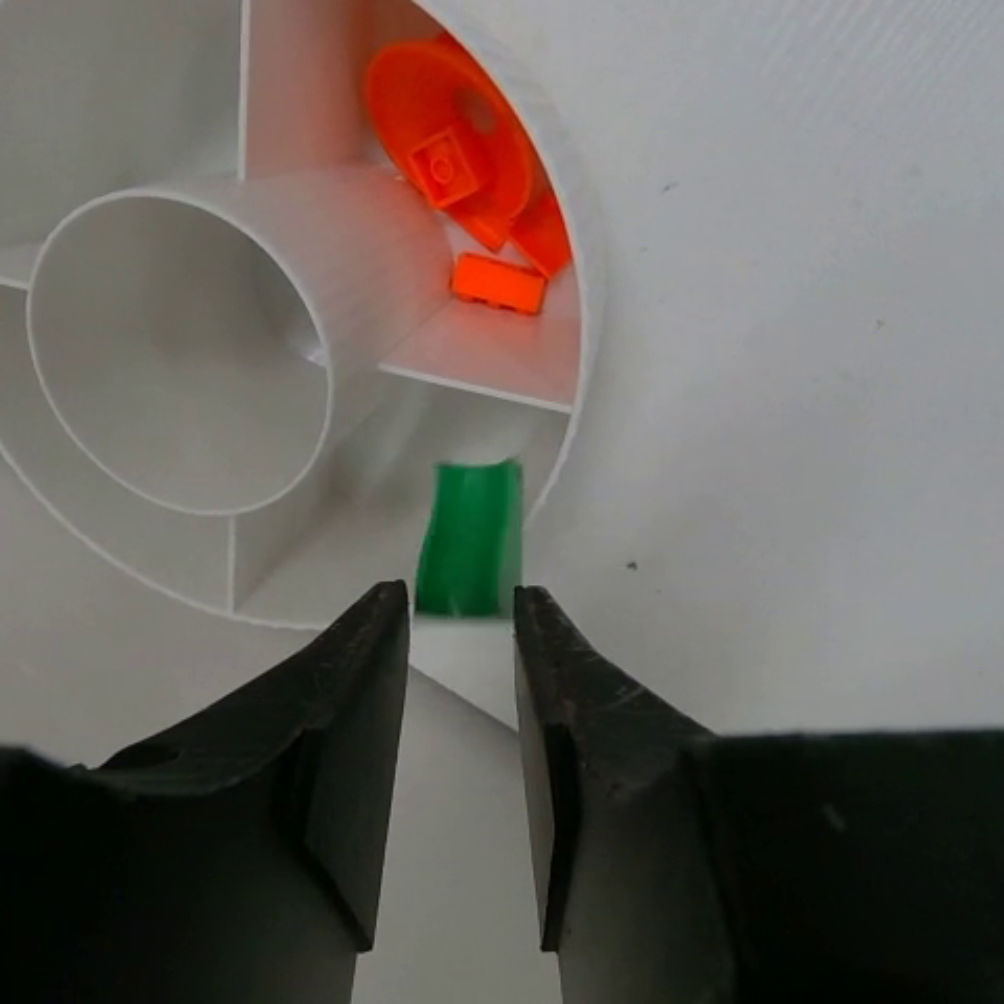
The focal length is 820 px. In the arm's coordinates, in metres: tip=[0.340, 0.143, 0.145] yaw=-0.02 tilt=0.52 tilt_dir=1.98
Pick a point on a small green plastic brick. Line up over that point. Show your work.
Small green plastic brick: at (469, 569)
Going straight down, the gripper lands at: (455, 602)
Gap right in the picture ≈ 0.003 m
Gap up in the picture ≈ 0.006 m
Picture right, in the arm's axes = (cos(yaw), sin(yaw)) = (cos(-0.02), sin(-0.02)) = (1.000, -0.020)
Picture up, in the arm's axes = (-sin(yaw), cos(yaw)) = (0.020, 1.000)
Move = gap right × picture right + gap up × picture up = 0.003 × (1.000, -0.020) + 0.006 × (0.020, 1.000) = (0.003, 0.006) m
Goal = tip + move = (0.340, 0.143) + (0.003, 0.006) = (0.343, 0.149) m
Length of the move = √(0.003² + 0.006²) = 0.007 m
Lined up before the move (within 0.02 m)? 0.007 < 0.02, so yes
